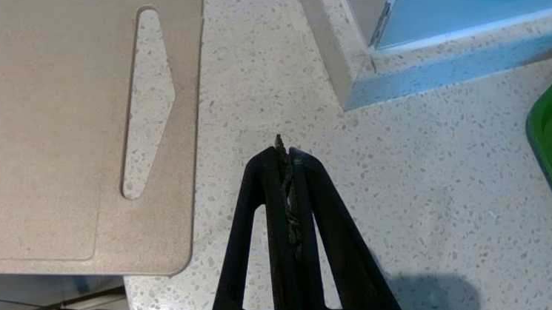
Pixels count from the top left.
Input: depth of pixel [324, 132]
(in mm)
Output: Around 340 mm.
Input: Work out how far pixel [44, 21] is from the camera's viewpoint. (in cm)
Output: About 36.3 cm from the camera.
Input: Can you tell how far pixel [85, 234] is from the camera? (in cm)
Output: 29.9 cm, roughly.
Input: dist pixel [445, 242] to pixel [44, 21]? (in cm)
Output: Roughly 33.4 cm.
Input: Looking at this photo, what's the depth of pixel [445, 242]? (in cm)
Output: The camera is 31.2 cm from pixel [445, 242].
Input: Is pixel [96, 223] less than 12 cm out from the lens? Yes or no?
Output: no
